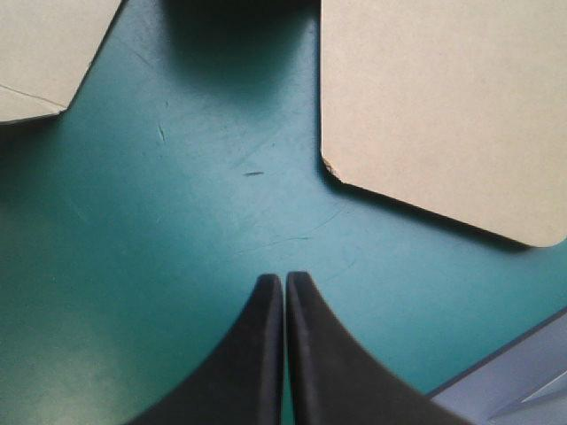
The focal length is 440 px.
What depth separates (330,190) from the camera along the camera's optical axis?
0.721 feet

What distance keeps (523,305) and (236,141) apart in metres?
0.160

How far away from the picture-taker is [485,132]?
0.230 m

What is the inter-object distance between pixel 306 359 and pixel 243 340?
0.044ft

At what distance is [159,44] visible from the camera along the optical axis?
0.235m

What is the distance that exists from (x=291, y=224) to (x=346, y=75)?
87 millimetres

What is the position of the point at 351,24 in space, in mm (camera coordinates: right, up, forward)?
(39, 92, 244)

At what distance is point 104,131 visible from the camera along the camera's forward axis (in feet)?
0.729

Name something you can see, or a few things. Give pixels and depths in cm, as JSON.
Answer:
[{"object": "box", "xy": [443, 116], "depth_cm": 23.2}]

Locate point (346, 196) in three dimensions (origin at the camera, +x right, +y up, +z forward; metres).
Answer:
(0.034, -0.003, 0.220)

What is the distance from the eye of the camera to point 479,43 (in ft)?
0.799

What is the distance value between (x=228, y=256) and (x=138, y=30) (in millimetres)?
131

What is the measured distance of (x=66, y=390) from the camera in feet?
0.631

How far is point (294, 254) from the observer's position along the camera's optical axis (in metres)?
0.211

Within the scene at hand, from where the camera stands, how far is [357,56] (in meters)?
0.239
